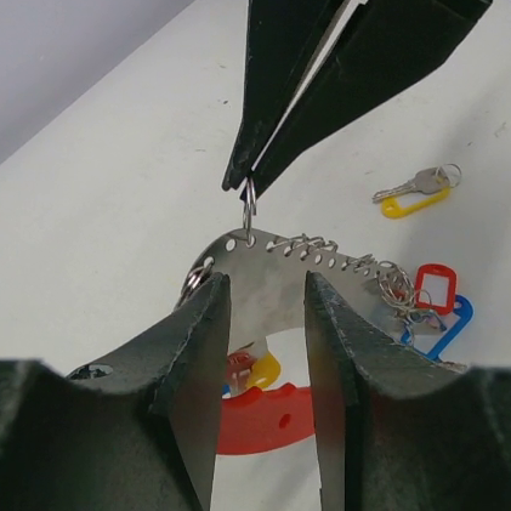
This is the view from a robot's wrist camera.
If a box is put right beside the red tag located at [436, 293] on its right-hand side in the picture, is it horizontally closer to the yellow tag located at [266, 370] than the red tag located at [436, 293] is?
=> No
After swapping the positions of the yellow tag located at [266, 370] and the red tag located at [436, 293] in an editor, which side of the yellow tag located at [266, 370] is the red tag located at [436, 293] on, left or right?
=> Left
